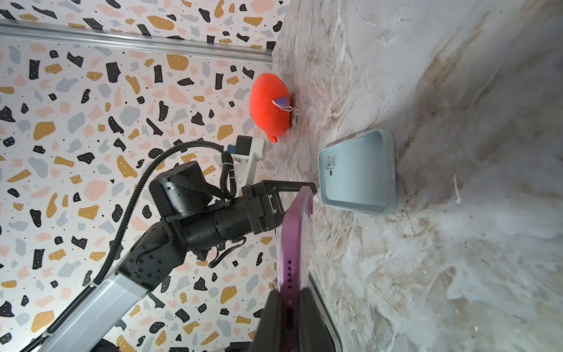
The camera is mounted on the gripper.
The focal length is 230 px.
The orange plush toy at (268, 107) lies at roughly 47.9 centimeters from the camera.
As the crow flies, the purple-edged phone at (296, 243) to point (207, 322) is 82.9 centimeters.
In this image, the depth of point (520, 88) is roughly 10.8 centimeters.
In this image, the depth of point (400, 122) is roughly 18.9 centimeters.
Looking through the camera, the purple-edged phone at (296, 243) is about 8.6 centimeters away.
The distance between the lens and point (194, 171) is 32.5 centimeters.
